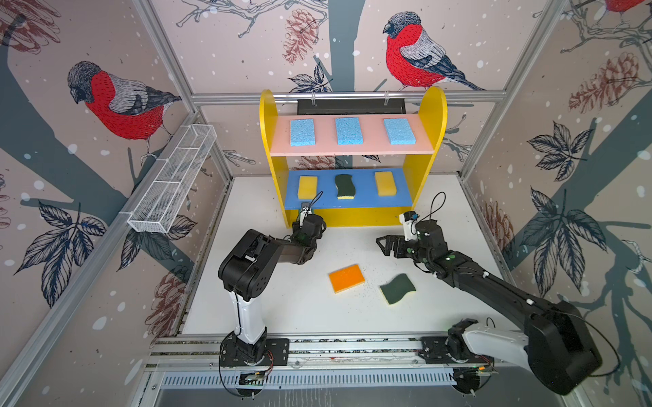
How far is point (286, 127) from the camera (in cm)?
81.2
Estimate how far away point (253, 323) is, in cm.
60.5
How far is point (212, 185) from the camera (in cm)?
115.2
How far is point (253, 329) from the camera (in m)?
0.61
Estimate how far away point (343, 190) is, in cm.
95.5
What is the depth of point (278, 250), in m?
0.53
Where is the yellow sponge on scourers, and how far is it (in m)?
(386, 184), 0.975 m
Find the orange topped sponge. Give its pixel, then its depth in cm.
(342, 279), 88.0 cm
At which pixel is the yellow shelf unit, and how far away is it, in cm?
(334, 197), 95.4 cm
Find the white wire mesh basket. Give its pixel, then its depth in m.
(188, 158), 0.864 m
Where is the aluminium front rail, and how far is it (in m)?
(189, 352), 0.762 m
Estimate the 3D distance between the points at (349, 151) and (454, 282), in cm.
44.2
